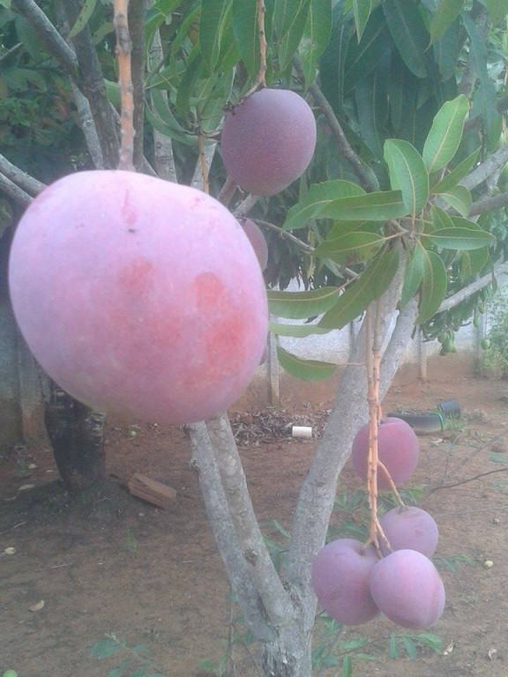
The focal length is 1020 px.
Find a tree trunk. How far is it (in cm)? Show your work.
Position in the image: (76, 440)
Opposite edges: (56, 384), (88, 487)
Size in pixels = √((88 - 56)² + (487 - 384)²) = 108 px
Actual size ≈ 30.7 cm
Depth = focal length × actual size / size in pixels = 1020 × 30.7 / 108 = 289.9 cm
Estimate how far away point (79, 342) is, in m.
0.761
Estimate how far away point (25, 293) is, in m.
0.781
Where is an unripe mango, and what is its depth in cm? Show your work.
Position in the image: (268, 140)
Opposite edges: (247, 190), (289, 90)
Size in pixels = √((289 - 247)² + (190 - 90)²) = 108 px
Actual size ≈ 10.9 cm
Depth = focal length × actual size / size in pixels = 1020 × 10.9 / 108 = 102.9 cm
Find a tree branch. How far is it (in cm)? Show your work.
Position in the image: (334, 457)
Opposite edges: (308, 627), (403, 262)
Size in pixels = √((403 - 308)² + (627 - 262)²) = 377 px
Actual size ≈ 50.4 cm
Depth = focal length × actual size / size in pixels = 1020 × 50.4 / 377 = 136.4 cm
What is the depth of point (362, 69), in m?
1.321
